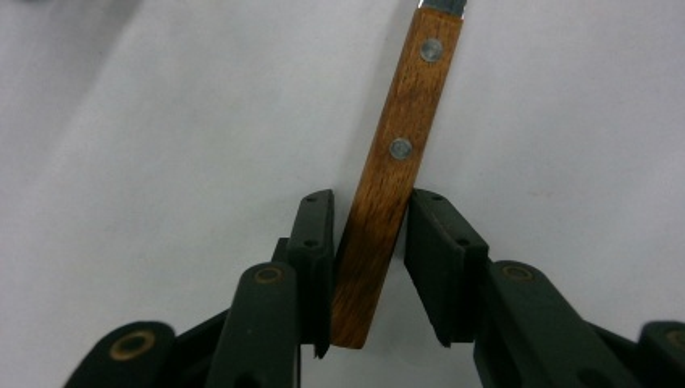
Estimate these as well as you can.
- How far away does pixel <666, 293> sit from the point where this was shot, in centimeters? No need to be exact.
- 11 centimeters
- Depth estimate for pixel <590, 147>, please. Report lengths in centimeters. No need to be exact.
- 11 centimeters
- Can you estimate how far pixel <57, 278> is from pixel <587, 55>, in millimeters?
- 179 millimeters
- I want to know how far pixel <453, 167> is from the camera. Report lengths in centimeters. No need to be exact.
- 11 centimeters
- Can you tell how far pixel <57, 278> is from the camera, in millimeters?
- 112 millimeters
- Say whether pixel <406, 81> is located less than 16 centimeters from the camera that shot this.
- Yes
